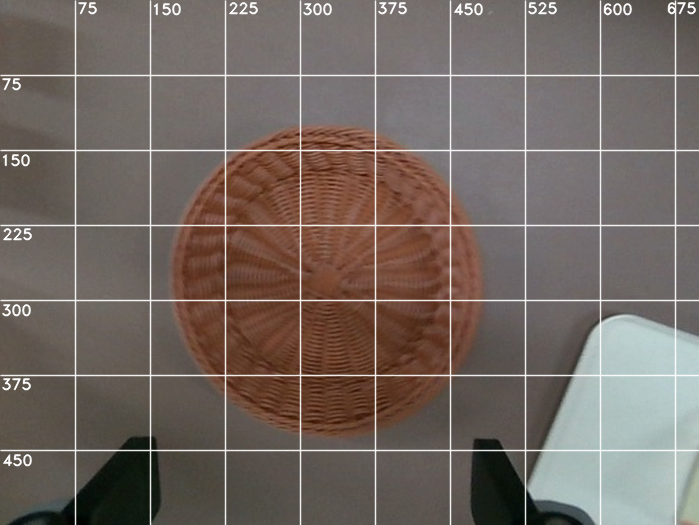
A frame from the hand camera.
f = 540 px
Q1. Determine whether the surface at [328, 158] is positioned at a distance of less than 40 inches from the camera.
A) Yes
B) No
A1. A

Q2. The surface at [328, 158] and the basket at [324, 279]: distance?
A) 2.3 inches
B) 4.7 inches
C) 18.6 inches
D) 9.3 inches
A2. B

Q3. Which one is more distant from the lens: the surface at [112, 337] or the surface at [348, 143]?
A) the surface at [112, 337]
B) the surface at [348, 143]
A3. A

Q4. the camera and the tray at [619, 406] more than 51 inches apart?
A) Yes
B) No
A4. B

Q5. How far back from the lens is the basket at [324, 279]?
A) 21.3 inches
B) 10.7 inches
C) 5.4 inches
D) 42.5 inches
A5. A

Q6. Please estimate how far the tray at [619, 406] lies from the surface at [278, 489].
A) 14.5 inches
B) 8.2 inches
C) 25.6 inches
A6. A

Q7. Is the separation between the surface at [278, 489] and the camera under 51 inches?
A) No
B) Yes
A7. B

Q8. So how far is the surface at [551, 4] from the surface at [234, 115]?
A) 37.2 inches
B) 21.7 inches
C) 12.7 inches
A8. C

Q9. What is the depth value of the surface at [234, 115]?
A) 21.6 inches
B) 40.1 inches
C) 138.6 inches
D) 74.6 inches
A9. A

